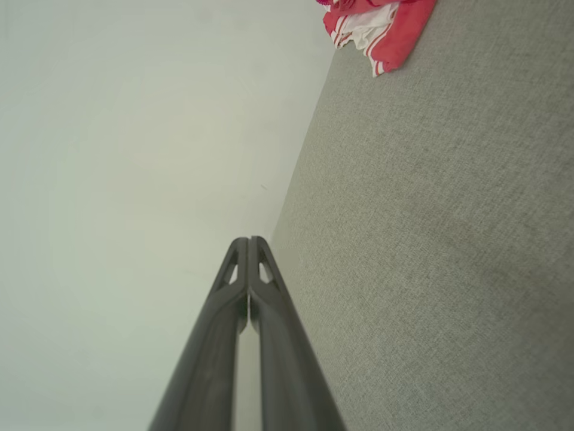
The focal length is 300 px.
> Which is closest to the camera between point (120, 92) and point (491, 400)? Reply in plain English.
Weighing point (120, 92) against point (491, 400) for camera distance, the nearer is point (491, 400).
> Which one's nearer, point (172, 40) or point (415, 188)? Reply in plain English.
Between point (415, 188) and point (172, 40), the nearer to the camera turns out to be point (415, 188).
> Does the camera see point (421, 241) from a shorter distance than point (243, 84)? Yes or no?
Yes
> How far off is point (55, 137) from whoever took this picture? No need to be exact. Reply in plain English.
In this image, the depth of point (55, 137) is roughly 54 centimetres.
